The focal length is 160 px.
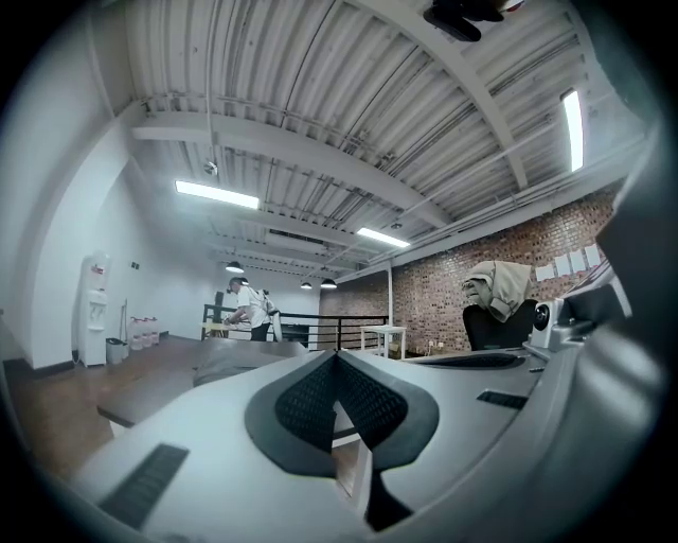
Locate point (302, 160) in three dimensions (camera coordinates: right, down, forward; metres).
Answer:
(-0.395, -1.296, 1.722)

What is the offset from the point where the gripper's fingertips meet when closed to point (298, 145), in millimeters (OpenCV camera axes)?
(-448, -1509, 1517)

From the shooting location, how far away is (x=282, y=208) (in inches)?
129.39

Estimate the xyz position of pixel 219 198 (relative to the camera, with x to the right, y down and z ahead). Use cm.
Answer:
(-167.0, -98.5, 192.2)

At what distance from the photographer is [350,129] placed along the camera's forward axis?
1.632 m

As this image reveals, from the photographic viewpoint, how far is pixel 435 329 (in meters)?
3.290

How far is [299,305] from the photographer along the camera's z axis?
637.5cm

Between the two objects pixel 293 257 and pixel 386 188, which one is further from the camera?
pixel 293 257

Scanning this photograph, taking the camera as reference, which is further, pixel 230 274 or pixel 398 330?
pixel 230 274

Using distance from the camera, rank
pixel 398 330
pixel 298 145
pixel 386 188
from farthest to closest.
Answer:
1. pixel 398 330
2. pixel 386 188
3. pixel 298 145

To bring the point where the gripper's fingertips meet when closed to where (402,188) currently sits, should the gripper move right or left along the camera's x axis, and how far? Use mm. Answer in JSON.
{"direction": "right", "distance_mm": 1113}

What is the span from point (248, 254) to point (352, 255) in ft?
12.700

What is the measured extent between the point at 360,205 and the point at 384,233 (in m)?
0.770

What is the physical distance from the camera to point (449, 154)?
1721 mm

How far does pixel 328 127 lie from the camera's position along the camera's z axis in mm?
1612

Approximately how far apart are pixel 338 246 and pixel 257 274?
338.3 cm

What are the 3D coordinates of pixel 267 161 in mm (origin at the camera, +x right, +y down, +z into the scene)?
(-1030, -1608, 2081)

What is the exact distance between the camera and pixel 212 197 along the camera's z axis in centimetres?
187.5

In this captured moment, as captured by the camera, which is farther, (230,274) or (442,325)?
(230,274)

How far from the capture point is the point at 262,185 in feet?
8.432

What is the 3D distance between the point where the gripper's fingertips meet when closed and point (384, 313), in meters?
5.242

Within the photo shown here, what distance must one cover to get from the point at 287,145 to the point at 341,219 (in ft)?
7.424

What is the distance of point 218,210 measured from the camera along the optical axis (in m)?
2.873

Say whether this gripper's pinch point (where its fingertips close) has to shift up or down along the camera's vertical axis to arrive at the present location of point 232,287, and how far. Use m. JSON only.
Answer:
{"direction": "down", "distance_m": 0.256}

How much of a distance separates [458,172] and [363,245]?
2.923 m

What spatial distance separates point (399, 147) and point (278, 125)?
1.636 meters

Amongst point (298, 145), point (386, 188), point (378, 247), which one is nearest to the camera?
point (298, 145)
